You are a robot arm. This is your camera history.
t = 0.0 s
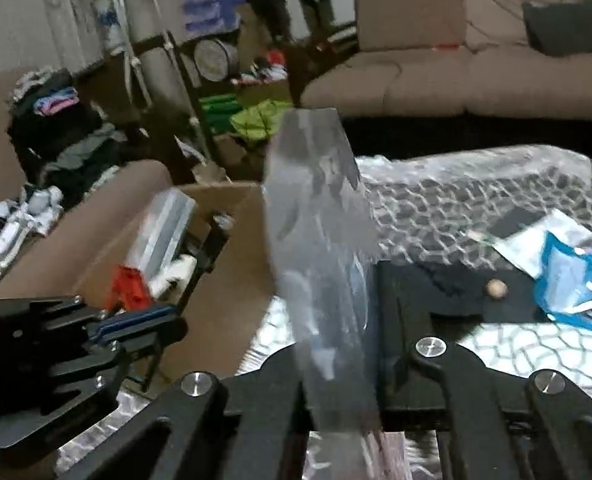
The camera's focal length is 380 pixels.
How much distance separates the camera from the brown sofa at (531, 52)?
Somewhere near 1078 mm.

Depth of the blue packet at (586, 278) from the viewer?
356 mm.

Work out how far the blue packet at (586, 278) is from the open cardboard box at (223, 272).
Approximately 435 mm.

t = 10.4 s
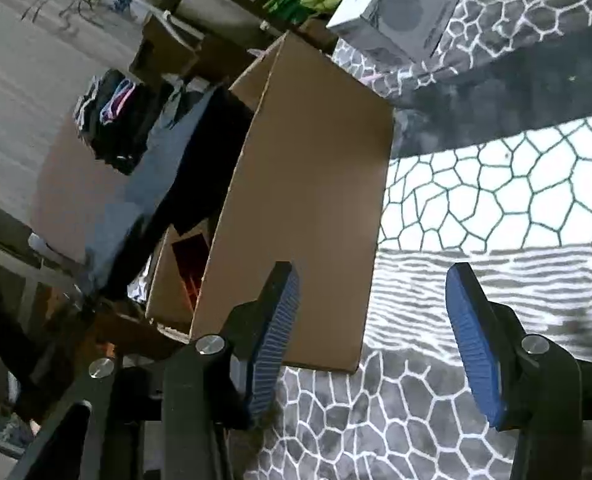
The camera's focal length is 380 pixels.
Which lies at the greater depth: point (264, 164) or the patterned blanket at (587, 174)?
Point (264, 164) is the farther one.

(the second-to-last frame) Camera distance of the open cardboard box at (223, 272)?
Somewhere near 448 mm.

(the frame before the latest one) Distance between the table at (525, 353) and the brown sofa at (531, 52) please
They're about 1249 mm apart.

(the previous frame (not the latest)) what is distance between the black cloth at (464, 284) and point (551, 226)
It's about 163 mm.

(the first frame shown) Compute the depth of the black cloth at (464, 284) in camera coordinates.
Approximately 462 mm.

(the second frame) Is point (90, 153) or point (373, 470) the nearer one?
The closer one is point (373, 470).

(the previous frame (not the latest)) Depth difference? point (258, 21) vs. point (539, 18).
I'd say 830 mm.

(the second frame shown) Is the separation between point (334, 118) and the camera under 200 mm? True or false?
False

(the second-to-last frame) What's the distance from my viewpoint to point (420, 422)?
Around 76 mm.

